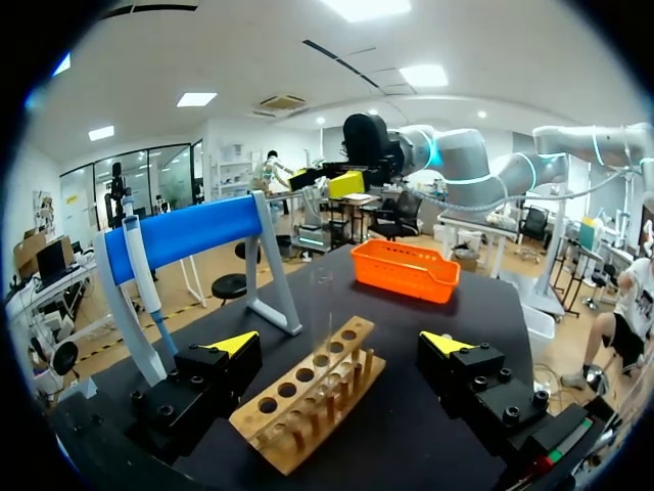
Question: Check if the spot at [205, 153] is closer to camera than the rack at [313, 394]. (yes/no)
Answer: no

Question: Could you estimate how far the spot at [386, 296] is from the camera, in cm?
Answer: around 54.0 cm

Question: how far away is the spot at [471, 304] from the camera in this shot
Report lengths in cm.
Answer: around 48.0 cm

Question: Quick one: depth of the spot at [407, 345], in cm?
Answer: around 37.6 cm

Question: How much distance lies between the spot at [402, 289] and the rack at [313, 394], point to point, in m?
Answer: around 0.389 m

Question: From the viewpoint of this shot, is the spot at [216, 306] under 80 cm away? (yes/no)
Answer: no

